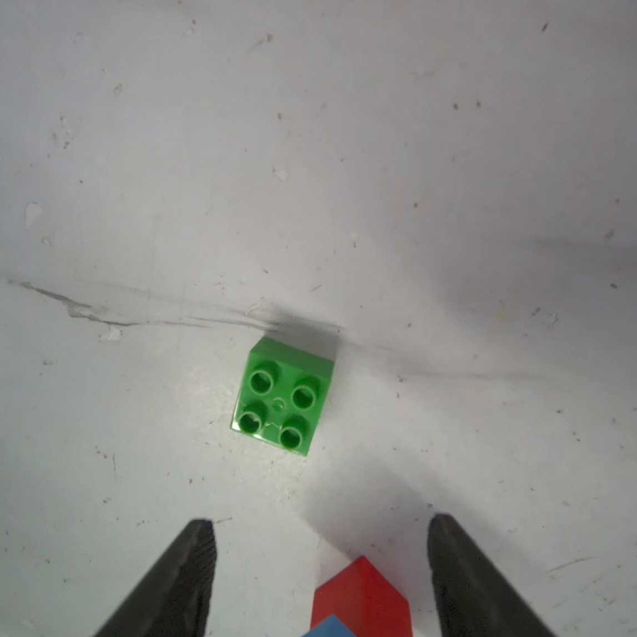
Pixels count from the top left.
Describe the move, relative to the hand, that would put the fingertips at the green brick. Answer in m. Roughly is fine. Return JSON. Use signs: + is right and down and forward. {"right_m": -0.01, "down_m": -0.01, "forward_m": 0.05}
